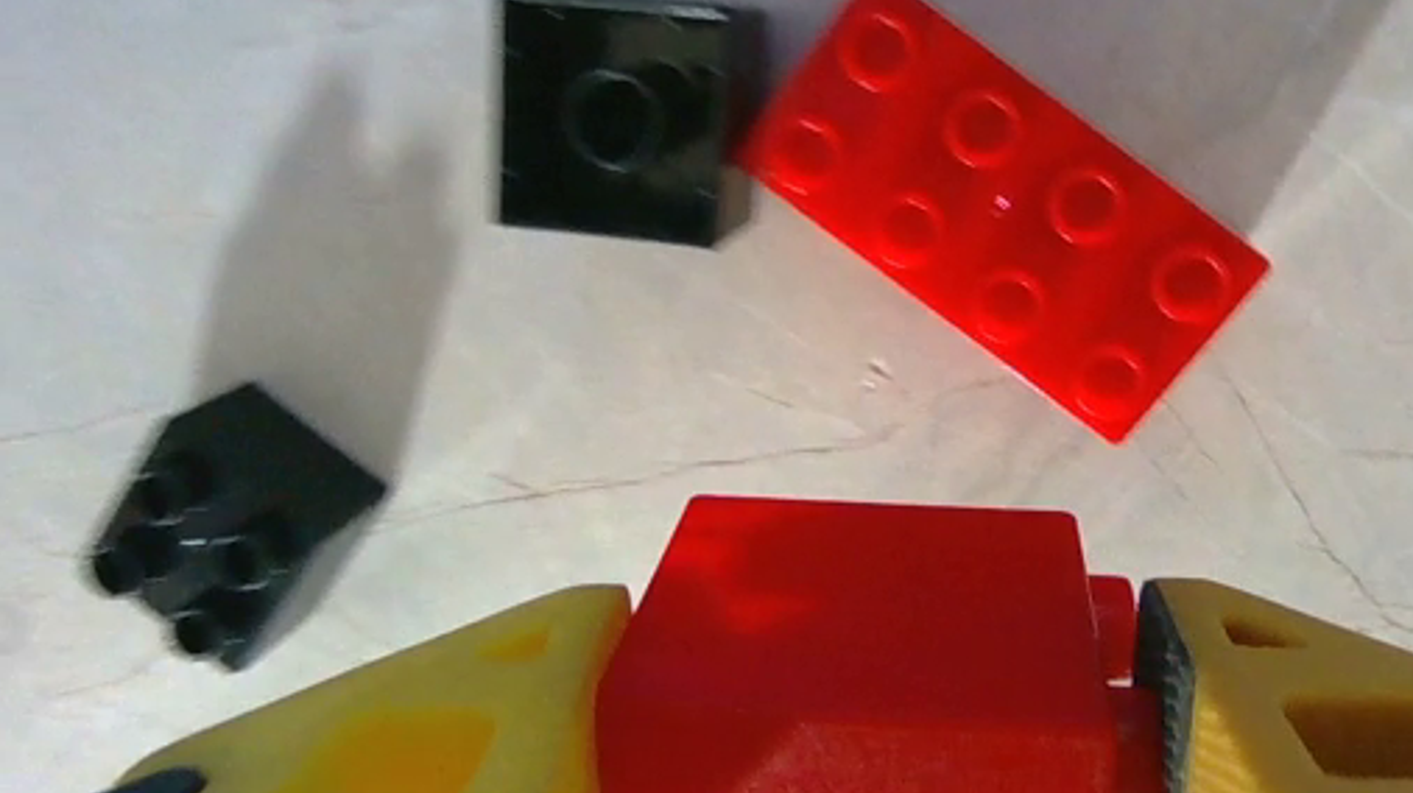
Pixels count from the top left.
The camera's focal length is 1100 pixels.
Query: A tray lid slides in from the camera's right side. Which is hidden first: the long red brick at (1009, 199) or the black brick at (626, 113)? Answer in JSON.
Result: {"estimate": "the long red brick"}
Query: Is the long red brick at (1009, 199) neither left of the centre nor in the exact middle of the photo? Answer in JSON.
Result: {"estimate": "yes"}
